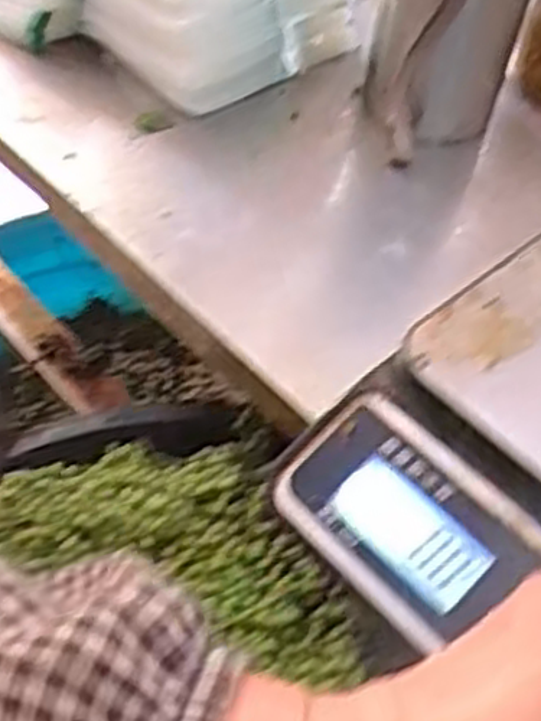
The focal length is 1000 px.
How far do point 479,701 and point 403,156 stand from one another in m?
0.393

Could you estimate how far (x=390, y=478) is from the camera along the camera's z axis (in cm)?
40.6

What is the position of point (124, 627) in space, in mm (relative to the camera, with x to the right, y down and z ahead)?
(-35, 62, 242)

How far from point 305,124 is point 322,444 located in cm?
27.0

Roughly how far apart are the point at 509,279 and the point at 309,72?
24.6 centimetres

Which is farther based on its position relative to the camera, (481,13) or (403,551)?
(481,13)

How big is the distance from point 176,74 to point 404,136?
137 mm

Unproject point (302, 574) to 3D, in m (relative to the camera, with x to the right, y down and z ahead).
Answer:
(0.013, 0.089, 0.435)

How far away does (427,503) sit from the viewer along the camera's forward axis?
1.312 feet

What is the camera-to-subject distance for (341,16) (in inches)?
24.79

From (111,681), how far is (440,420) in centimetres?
20.9

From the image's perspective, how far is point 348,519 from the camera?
400 mm

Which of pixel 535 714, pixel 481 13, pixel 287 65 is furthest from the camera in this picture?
pixel 287 65

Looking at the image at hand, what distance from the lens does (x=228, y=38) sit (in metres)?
0.550

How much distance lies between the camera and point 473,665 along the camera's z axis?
9.73 inches

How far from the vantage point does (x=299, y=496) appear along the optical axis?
0.406 m

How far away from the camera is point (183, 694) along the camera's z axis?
0.801 ft

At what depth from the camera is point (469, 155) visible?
0.609m

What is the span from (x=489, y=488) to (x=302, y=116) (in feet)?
0.988

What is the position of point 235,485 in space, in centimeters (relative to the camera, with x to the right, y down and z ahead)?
(-1.6, 5.7, 47.0)

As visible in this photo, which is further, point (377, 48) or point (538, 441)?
point (377, 48)

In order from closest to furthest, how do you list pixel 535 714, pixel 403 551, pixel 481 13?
pixel 535 714 → pixel 403 551 → pixel 481 13
